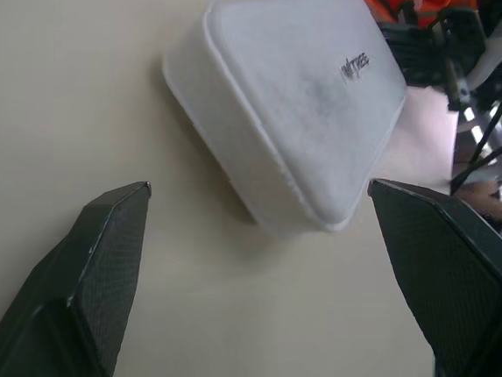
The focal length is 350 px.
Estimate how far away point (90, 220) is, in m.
0.070
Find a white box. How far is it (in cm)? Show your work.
Pixel: (288, 83)
Endpoints: (239, 1), (362, 192)
Span in pixels = √((362 − 239)² + (192 − 1)²) = 227 px
Physical span ≈ 8.0 cm
Depth = focal length × physical span ÷ span in pixels = 350 × 8.0 ÷ 227 = 12.3 cm
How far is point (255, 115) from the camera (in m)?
0.104
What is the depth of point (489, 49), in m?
0.229
